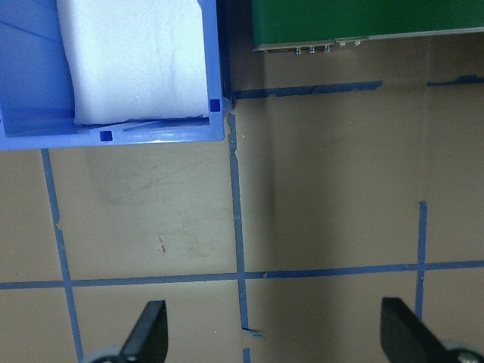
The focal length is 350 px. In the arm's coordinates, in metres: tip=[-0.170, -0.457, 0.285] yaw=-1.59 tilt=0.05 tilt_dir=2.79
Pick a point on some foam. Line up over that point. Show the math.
Foam: at (134, 52)
Going straight down, the gripper lands at: (259, 190)
Error right in the picture ≈ -0.136 m
Error up in the picture ≈ 0.165 m
Picture right, in the arm's axes = (cos(yaw), sin(yaw)) = (cos(-1.59), sin(-1.59)) = (-0.019, -1.000)
Picture up, in the arm's axes = (-sin(yaw), cos(yaw)) = (1.000, -0.019)
Move = error right * picture right + error up * picture up = -0.136 * (-0.019, -1.000) + 0.165 * (1.000, -0.019) = (0.168, 0.133) m
Goal = tip + move = (-0.170, -0.457) + (0.168, 0.133) = (-0.002, -0.324) m
Distance to move = sqrt(0.168^2 + 0.133^2) = 0.214 m
Lined up already (within 0.02 m)? 0.214 >= 0.02, so no
